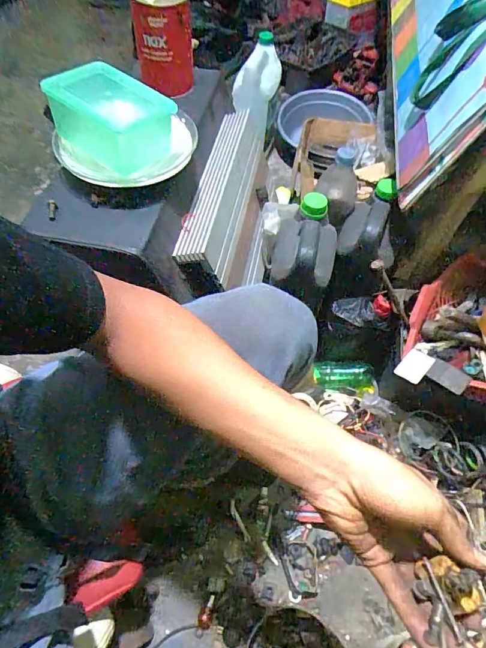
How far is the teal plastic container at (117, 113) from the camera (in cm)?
57.4
